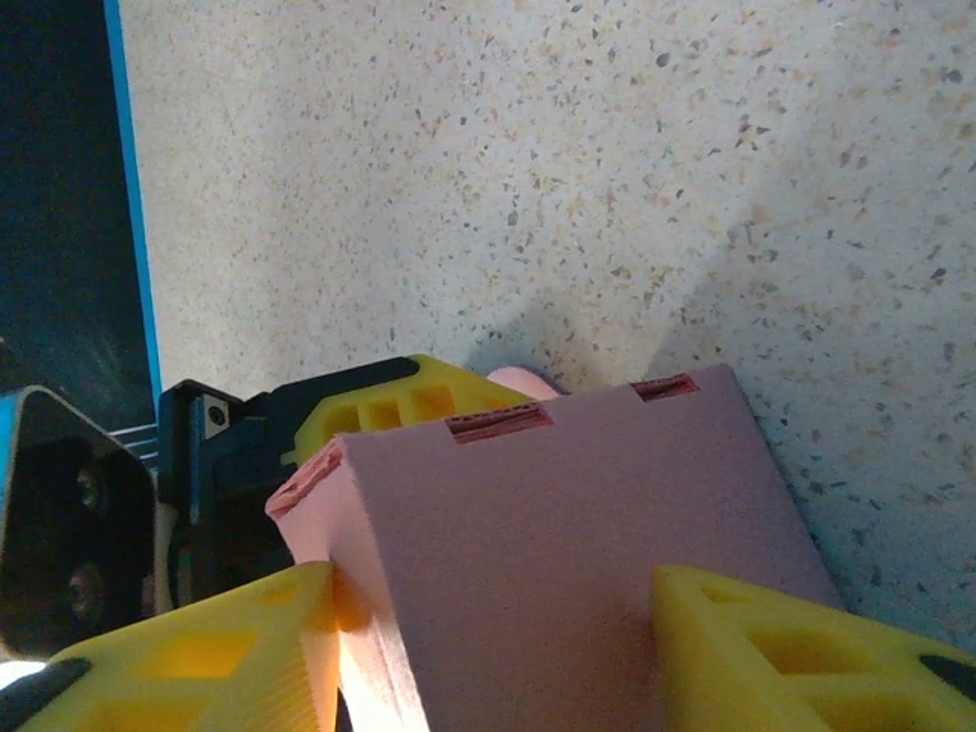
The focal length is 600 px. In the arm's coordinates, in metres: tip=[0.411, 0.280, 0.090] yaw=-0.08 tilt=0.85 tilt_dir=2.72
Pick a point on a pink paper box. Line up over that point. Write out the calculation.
Pink paper box: pixel (496, 540)
Where the gripper would land: (499, 593)
Error right in the picture ≈ 0.001 m
Error up in the picture ≈ 0.010 m
Picture right, in the arm's axes = (cos(yaw), sin(yaw)) = (cos(-0.08), sin(-0.08)) = (0.997, -0.080)
Picture up, in the arm's axes = (-sin(yaw), cos(yaw)) = (0.080, 0.997)
Move = error right × picture right + error up × picture up = 0.001 × (0.997, -0.080) + 0.010 × (0.080, 0.997) = (0.002, 0.010) m
Goal = tip + move = (0.411, 0.280) + (0.002, 0.010) = (0.413, 0.290) m
Distance to move = √(0.002² + 0.010²) = 0.010 m
Lined up before moving (within 0.02 m)? 0.010 < 0.02, so yes
